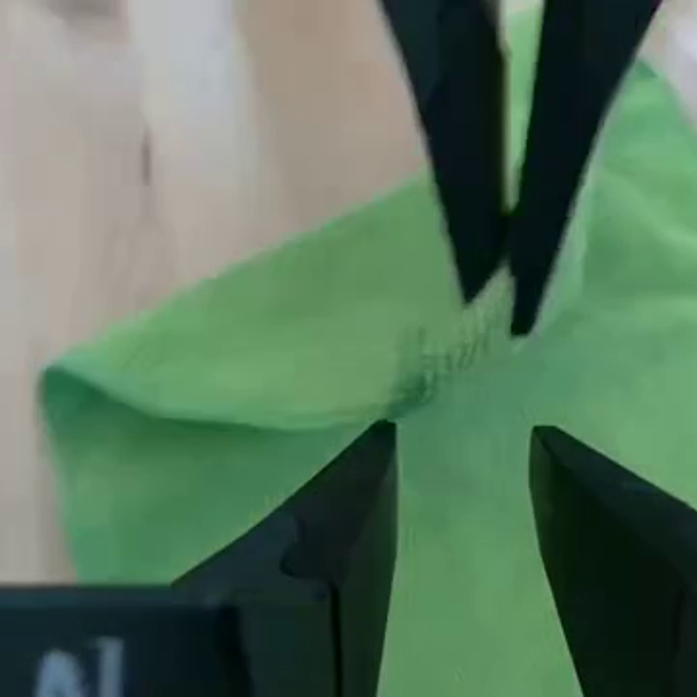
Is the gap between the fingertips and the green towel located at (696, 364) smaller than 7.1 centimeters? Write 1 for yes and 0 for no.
0

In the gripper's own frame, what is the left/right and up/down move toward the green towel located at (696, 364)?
9.6 centimeters right, 3.4 centimeters down

